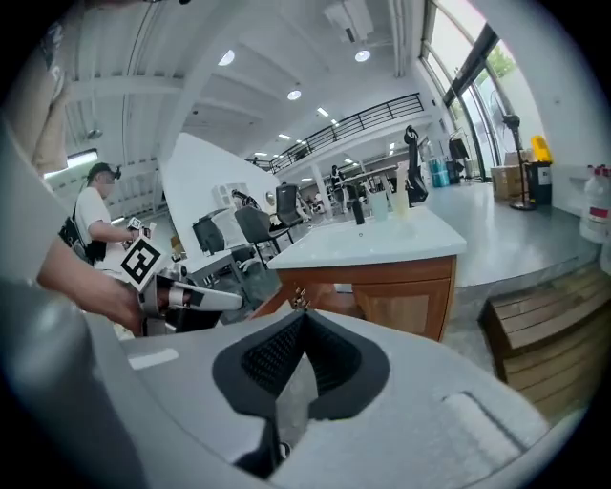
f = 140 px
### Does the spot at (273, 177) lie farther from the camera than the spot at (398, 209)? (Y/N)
Y

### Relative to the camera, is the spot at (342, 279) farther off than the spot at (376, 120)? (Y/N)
N

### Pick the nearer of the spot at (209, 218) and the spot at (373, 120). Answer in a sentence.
It looks like the spot at (209, 218) is nearer.

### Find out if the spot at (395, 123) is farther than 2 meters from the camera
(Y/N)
Y

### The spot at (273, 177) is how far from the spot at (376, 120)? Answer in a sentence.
I get 4.63 meters.

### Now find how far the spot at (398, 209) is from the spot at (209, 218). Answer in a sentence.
It's about 2.38 meters.

